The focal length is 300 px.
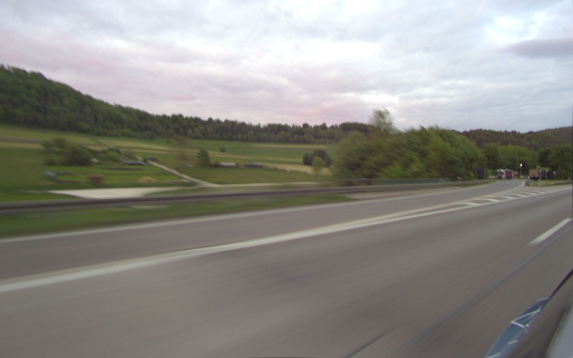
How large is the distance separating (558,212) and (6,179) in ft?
289

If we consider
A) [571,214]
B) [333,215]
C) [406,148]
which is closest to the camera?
[333,215]

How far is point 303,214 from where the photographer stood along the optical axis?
11.1 meters

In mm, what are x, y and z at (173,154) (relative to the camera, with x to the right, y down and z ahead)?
(-26983, -5145, 73472)

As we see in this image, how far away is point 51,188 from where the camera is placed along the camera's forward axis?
60.5 meters

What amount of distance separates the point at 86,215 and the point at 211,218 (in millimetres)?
3712

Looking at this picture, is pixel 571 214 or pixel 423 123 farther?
pixel 423 123

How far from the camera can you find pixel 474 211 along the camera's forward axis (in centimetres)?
1269

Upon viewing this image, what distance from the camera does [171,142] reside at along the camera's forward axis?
254ft

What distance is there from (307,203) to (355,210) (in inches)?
120

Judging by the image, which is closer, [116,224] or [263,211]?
[116,224]

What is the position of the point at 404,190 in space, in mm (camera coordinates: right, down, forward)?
(10509, 1245, 25621)

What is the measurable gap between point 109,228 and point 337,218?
6.87 metres

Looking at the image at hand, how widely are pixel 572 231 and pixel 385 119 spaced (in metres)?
57.7

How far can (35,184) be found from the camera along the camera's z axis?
61.2 m

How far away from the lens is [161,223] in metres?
8.82

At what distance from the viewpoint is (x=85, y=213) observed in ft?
29.9

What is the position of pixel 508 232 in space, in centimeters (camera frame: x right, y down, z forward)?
(609, 148, 800)

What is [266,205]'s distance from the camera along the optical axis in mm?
13304

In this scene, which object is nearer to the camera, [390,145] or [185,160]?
[390,145]

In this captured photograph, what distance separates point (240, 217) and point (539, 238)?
8307 mm

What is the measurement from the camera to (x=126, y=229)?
793cm

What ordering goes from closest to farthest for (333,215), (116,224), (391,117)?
(116,224) → (333,215) → (391,117)
